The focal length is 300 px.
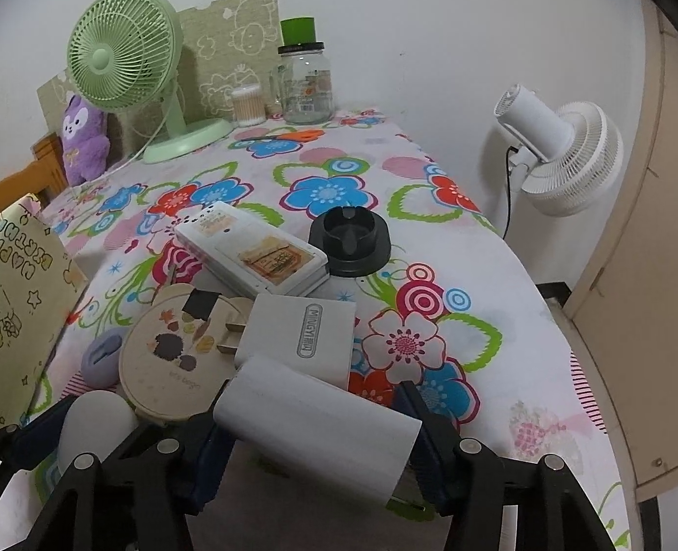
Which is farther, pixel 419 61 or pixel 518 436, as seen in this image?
pixel 419 61

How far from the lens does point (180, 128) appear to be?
442mm

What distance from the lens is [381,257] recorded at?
18.8cm

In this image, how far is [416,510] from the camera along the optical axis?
0.282ft

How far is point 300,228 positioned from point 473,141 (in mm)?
625

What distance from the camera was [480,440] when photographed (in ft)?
0.344

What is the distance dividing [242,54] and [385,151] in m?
0.400

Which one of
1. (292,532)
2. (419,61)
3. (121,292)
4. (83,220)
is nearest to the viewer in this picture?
(292,532)

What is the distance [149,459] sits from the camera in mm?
59

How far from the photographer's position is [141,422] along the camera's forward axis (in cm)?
10.9

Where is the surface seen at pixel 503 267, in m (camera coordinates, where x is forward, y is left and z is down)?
(0.184, -0.112, -0.008)

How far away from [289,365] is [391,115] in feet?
2.063

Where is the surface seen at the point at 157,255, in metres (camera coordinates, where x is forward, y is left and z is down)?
(0.213, 0.146, -0.020)

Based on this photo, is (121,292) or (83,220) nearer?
(121,292)

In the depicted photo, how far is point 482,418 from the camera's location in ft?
0.368

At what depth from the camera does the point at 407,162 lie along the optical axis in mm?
311

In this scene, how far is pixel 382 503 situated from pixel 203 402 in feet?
0.286

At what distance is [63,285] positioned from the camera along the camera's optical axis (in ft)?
0.521

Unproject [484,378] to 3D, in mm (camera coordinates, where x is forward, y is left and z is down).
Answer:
(127, -71, 47)

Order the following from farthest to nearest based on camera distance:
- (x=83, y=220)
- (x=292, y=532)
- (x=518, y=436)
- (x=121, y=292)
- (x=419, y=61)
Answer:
1. (x=419, y=61)
2. (x=83, y=220)
3. (x=121, y=292)
4. (x=518, y=436)
5. (x=292, y=532)

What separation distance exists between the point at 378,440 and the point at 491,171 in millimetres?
805

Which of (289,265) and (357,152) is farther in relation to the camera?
(357,152)

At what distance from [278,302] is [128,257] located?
0.177 m
